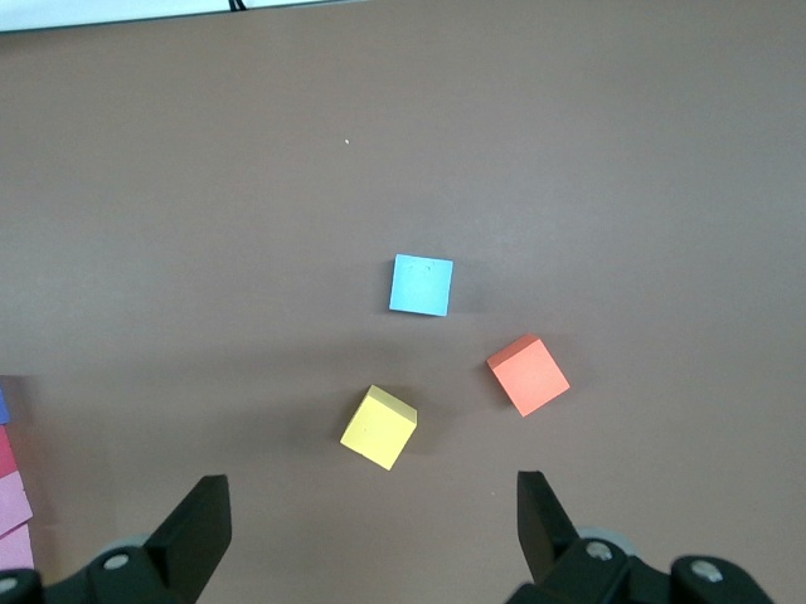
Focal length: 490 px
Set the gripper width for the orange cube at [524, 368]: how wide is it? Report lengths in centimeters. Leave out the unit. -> 6.1
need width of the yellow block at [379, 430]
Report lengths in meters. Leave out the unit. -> 0.063
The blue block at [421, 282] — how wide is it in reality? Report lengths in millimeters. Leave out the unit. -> 58
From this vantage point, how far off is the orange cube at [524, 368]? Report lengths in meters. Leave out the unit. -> 0.524
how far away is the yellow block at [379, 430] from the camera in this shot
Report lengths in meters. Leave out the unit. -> 0.521
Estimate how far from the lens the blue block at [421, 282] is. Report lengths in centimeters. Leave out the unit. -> 51.6
